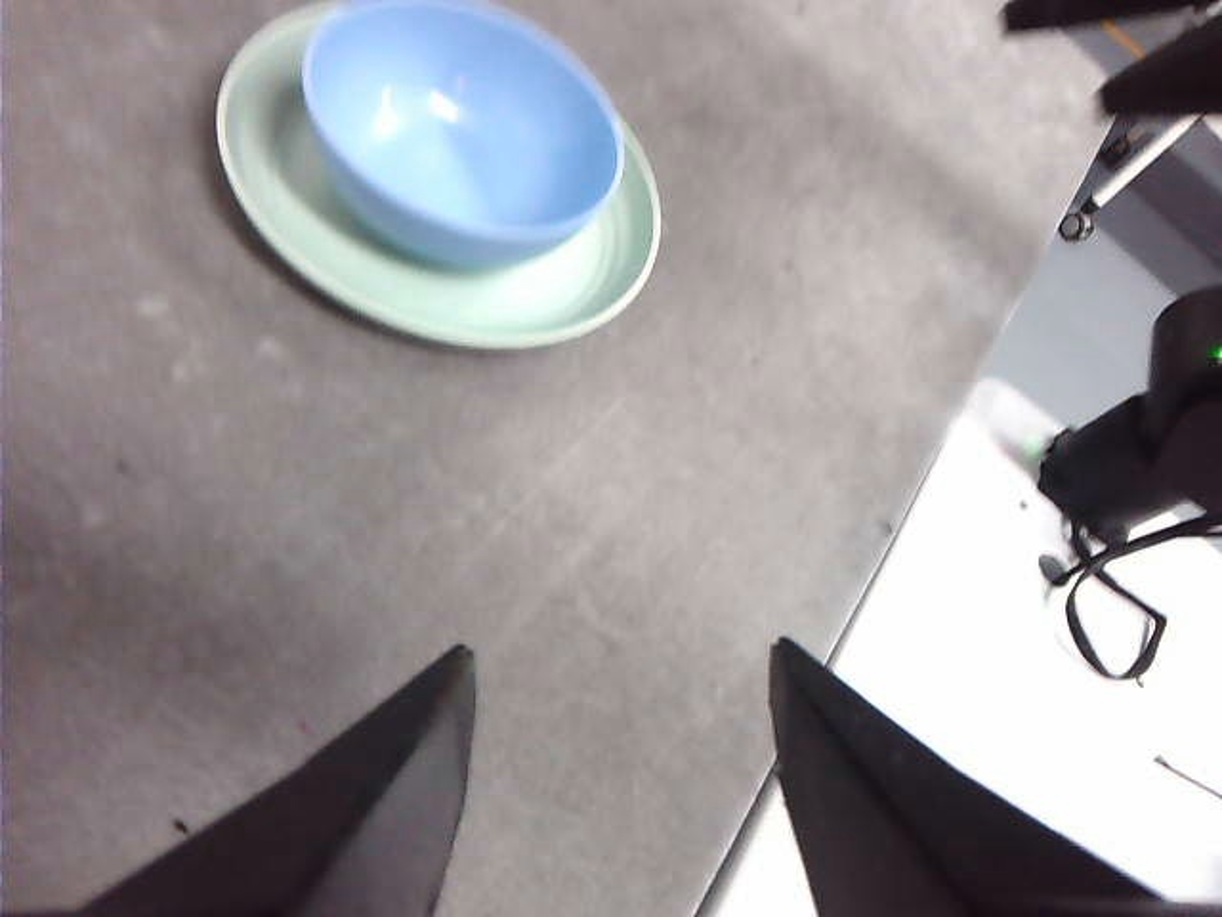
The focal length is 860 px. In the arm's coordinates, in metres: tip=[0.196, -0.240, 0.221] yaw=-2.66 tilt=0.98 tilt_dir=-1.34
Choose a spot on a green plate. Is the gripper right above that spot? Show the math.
Green plate: at (554, 297)
Going straight down, the gripper lands at: (420, 870)
Offset right in the image ≈ 0.030 m
Offset up in the image ≈ 0.244 m
Image right, in the arm's axes = (cos(yaw), sin(yaw)) = (cos(-2.66), sin(-2.66)) = (-0.886, -0.463)
Image up, in the arm's axes = (-sin(yaw), cos(yaw)) = (0.463, -0.886)
Move = offset right · image right + offset up · image up = 0.030 · (-0.886, -0.463) + 0.244 · (0.463, -0.886) = (0.086, -0.230) m
New position = tip + move = (0.196, -0.240) + (0.086, -0.230) = (0.282, -0.470) m
Distance to move = √(0.086² + (-0.230)²) = 0.246 m
Lined up (within 0.02 m)? 0.246 ≥ 0.02, so no
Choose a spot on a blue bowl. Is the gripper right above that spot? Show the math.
Blue bowl: at (472, 142)
Going straight down, the gripper lands at: (420, 870)
Offset right in the image ≈ -0.017 m (measured in the arm's xy plane; from this camera angle, the point appears right of the landing spot)
Offset up in the image ≈ 0.321 m
Image right, in the arm's axes = (cos(yaw), sin(yaw)) = (cos(-2.66), sin(-2.66)) = (-0.886, -0.463)
Image up, in the arm's axes = (-sin(yaw), cos(yaw)) = (0.463, -0.886)
Move = offset right · image right + offset up · image up = -0.017 · (-0.886, -0.463) + 0.321 · (0.463, -0.886) = (0.164, -0.277) m
New position = tip + move = (0.196, -0.240) + (0.164, -0.277) = (0.360, -0.517) m
Distance to move = √(0.164² + (-0.277)²) = 0.322 m
Lined up (within 0.02 m)? 0.322 ≥ 0.02, so no
